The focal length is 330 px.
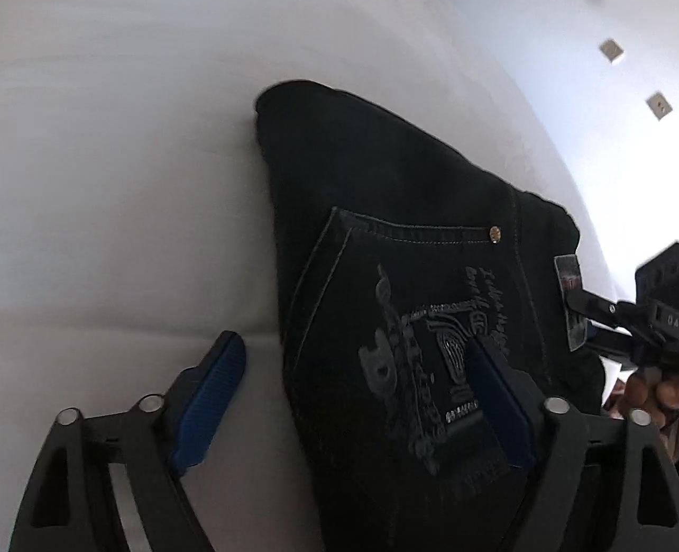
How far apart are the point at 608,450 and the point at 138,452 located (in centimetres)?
11.3

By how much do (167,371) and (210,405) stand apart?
0.026 m

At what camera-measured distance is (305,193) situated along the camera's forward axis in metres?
0.124

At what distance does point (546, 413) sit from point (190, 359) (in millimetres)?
109

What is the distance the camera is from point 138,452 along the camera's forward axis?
56mm

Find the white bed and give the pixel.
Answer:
(99, 172)

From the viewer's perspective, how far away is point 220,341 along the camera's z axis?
102 millimetres

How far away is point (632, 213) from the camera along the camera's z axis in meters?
0.955

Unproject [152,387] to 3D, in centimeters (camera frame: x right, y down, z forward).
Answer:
(-6.3, 3.8, 9.3)

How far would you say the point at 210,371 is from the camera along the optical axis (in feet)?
0.289

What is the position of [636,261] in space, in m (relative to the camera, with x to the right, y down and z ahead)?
(1.258, -0.032, 0.973)

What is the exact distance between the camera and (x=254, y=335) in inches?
4.69

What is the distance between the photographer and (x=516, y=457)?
0.065 m

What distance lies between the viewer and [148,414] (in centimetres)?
6.8

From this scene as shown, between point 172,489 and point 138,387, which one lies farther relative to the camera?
point 138,387
